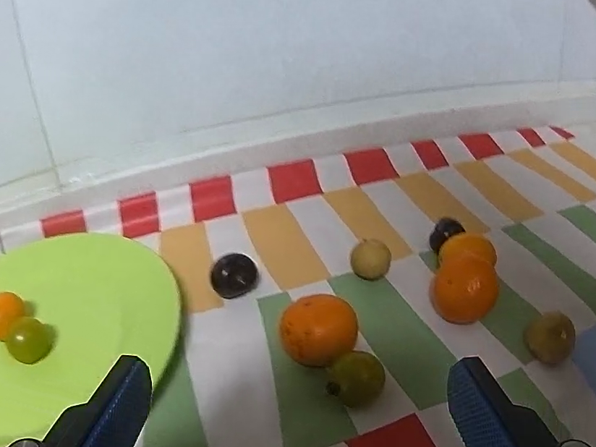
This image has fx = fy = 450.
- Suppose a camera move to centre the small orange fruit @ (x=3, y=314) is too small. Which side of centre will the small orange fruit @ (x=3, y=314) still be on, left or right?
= left
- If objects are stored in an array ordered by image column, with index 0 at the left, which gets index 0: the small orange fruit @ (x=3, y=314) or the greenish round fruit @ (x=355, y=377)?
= the small orange fruit
